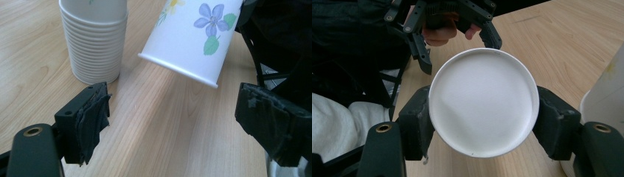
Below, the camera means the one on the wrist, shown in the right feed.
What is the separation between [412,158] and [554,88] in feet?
0.88

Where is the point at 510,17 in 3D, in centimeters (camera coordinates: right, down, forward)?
(12.7, -21.3, 48.5)

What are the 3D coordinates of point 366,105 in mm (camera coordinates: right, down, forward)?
(-239, 41, 382)

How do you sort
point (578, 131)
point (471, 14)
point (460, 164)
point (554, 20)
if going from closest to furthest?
point (578, 131) < point (471, 14) < point (460, 164) < point (554, 20)

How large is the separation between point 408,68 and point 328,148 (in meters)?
0.24

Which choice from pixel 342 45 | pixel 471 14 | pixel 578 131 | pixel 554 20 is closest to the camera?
pixel 578 131

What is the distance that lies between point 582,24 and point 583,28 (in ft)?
0.06

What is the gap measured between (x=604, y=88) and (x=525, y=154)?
14.1 cm

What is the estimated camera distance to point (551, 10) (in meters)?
0.45

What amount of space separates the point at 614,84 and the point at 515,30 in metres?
0.36

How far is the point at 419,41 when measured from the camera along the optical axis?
0.16m

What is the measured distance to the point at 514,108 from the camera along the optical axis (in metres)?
0.08

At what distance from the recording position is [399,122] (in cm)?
6.9

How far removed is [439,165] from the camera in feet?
0.77

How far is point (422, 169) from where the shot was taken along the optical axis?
0.773ft

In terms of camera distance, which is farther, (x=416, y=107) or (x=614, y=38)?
(x=614, y=38)

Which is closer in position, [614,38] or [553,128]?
[553,128]

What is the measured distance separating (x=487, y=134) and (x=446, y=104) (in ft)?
0.08

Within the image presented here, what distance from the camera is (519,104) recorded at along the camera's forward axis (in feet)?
0.27

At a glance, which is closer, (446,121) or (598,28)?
(446,121)

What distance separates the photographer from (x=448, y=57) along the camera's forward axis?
16.32 inches

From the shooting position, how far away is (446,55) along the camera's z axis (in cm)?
42.5

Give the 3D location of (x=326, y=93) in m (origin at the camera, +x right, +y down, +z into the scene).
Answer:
(-0.312, 0.012, 0.356)
